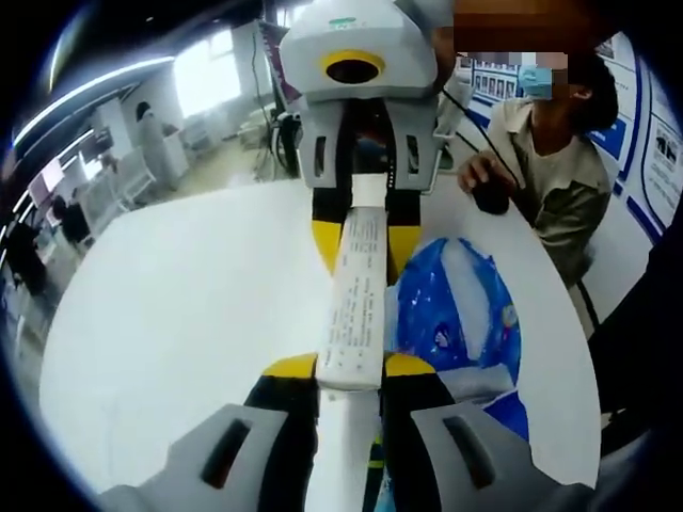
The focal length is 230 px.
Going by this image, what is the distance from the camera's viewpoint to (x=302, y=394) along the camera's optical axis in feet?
0.231

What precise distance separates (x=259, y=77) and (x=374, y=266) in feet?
14.718

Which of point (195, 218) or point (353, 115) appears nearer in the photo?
point (353, 115)

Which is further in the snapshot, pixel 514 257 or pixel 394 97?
pixel 514 257

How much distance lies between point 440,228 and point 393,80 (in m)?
0.219

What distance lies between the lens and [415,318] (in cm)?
14.5

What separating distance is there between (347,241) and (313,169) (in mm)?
52

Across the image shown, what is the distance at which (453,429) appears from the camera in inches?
1.88

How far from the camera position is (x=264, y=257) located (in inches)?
10.30

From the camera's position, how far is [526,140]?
360mm

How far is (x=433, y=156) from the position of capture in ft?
0.392

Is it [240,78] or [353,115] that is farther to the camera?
[240,78]

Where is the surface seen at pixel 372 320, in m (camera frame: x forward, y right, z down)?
(0.100, 0.011, 0.031)

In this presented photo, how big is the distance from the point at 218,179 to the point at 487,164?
2.824m

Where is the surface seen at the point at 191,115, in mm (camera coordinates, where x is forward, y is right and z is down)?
(2773, -2903, -2532)

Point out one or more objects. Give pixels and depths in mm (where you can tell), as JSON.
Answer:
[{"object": "blue-and-white soft package", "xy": [454, 320], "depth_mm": 129}, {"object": "white table", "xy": [181, 309], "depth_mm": 211}, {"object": "seated person", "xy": [550, 171]}]

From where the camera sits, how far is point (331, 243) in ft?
0.489

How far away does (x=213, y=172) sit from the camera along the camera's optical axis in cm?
251.5
